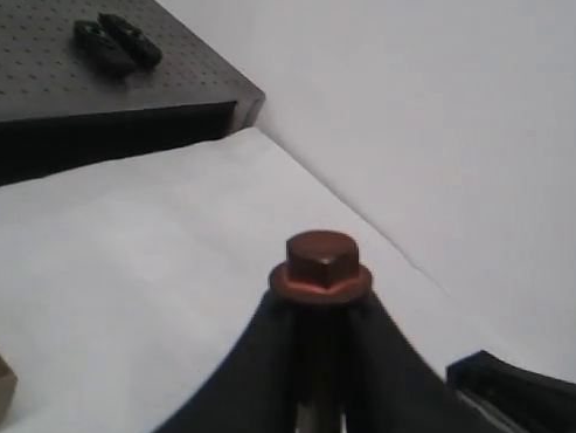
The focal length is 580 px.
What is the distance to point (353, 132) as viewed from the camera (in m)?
0.781

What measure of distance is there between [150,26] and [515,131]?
541mm

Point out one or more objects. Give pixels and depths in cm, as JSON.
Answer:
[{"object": "perforated board", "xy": [44, 28], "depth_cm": 71.7}]

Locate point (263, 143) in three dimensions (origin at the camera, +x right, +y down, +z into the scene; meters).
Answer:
(-0.037, -0.110, 0.863)

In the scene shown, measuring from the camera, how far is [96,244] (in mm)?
571

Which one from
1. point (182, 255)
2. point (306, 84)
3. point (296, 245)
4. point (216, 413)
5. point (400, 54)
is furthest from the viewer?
point (306, 84)

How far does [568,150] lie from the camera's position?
62.8 cm

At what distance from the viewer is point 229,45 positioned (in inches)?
33.88

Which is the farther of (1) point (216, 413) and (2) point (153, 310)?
(2) point (153, 310)

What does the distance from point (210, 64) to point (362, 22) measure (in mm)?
245

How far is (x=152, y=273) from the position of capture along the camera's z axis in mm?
576

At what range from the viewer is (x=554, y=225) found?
0.662m

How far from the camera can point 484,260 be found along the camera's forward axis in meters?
0.725

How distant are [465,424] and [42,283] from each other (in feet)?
1.622

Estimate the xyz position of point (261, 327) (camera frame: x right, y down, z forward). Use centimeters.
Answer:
(-0.4, 1.9, 9.9)

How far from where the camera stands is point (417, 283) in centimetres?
76.1

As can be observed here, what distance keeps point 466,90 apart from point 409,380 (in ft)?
2.116

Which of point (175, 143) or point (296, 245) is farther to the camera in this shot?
point (175, 143)
